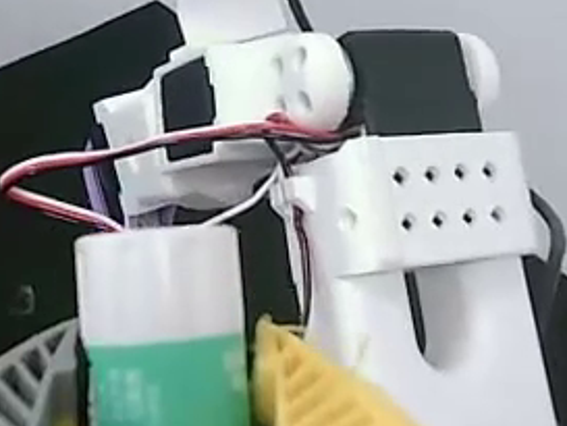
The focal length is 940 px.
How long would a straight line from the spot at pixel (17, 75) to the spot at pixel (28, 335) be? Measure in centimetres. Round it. 20 centimetres
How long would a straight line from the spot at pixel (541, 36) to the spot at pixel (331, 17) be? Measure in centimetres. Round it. 14 centimetres
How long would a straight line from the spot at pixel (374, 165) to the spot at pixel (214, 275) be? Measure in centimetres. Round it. 10 centimetres
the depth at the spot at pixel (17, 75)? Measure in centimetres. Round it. 61 centimetres
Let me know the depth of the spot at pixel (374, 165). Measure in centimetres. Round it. 21 centimetres
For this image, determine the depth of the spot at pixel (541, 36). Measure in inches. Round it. 22 inches
